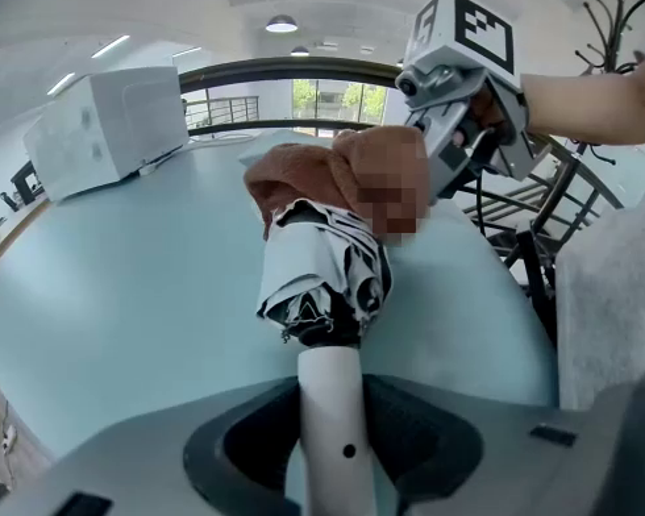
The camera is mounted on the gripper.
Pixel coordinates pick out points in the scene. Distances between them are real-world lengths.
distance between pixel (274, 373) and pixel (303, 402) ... 0.04 m.
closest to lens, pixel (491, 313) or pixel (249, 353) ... Pixel (249, 353).
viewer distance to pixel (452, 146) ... 0.12 m.
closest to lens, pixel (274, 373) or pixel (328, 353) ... Pixel (328, 353).
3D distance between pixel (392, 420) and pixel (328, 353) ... 0.04 m.
